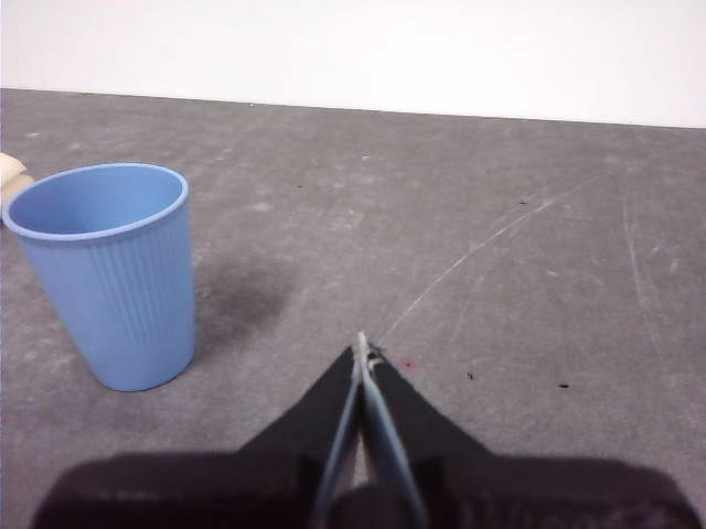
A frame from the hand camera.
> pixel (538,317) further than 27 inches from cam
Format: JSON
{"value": false}
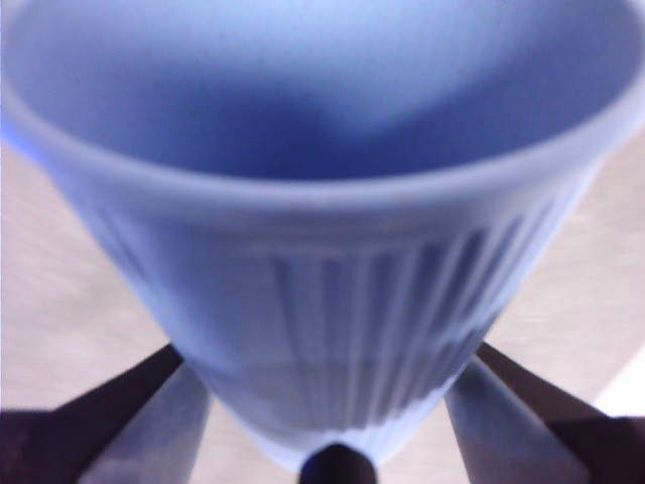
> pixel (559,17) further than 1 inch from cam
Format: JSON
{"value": true}
